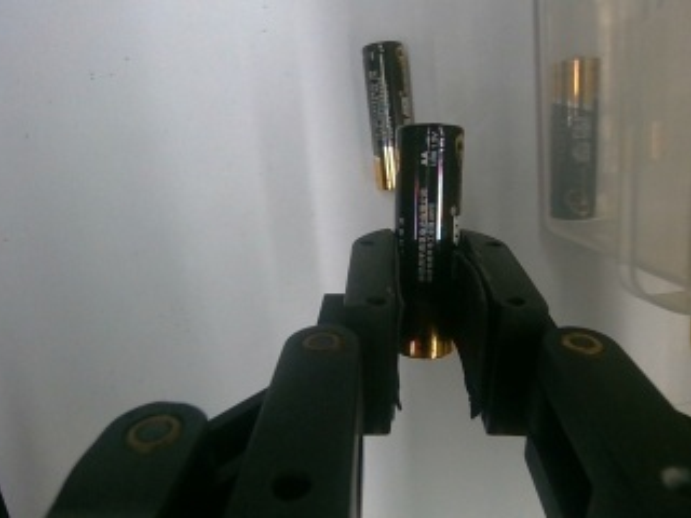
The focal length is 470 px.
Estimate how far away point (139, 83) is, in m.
0.16
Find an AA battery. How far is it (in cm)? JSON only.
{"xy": [428, 197], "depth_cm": 9.4}
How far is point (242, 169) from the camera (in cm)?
16.9
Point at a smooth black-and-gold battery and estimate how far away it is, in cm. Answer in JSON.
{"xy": [383, 55], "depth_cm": 15.4}
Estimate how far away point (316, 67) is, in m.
0.16
